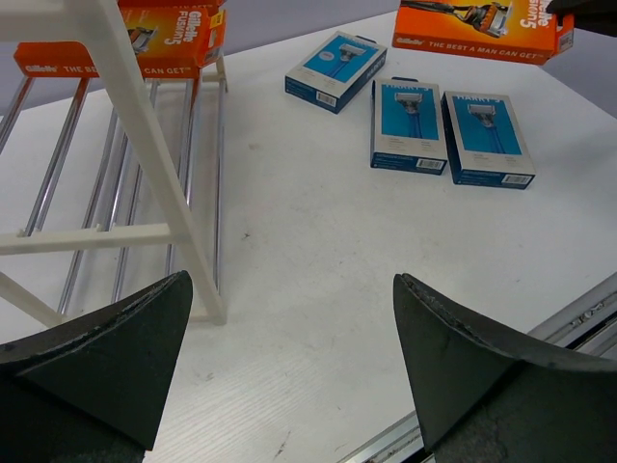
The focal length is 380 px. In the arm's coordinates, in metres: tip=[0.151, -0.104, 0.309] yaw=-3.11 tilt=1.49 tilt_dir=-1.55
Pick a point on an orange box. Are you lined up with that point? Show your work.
Orange box: at (519, 33)
Where the gripper would land if lowered vertically: (289, 415)
Offset right in the image ≈ 0.243 m
Offset up in the image ≈ 0.356 m
Image right, in the arm's axes = (cos(yaw), sin(yaw)) = (cos(-3.11), sin(-3.11)) = (-1.000, -0.032)
Image up, in the arm's axes = (-sin(yaw), cos(yaw)) = (0.032, -1.000)
Move = offset right · image right + offset up · image up = 0.243 · (-1.000, -0.032) + 0.356 · (0.032, -1.000) = (-0.232, -0.364) m
New position = tip + move = (0.151, -0.104) + (-0.232, -0.364) = (-0.081, -0.468) m
Distance to move = √((-0.232)² + (-0.364)²) = 0.432 m
Lined up (within 0.02 m)? 0.432 ≥ 0.02, so no
